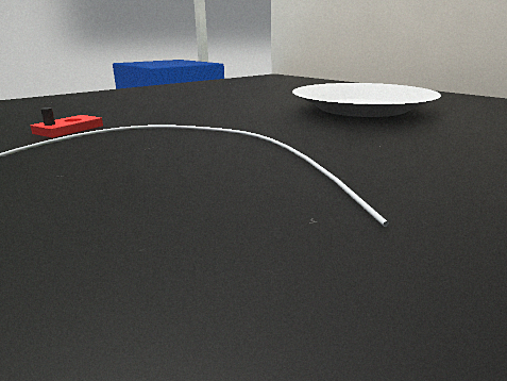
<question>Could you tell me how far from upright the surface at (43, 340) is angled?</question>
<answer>~90 deg</answer>
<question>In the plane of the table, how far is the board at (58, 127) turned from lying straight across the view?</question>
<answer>~58 deg</answer>
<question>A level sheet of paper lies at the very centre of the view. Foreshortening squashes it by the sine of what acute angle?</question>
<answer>~22 deg</answer>
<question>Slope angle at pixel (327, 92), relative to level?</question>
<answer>~27 deg</answer>
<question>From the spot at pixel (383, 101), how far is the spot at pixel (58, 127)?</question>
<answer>~0.433m</answer>
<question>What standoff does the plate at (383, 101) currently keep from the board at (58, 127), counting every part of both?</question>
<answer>~0.245m</answer>
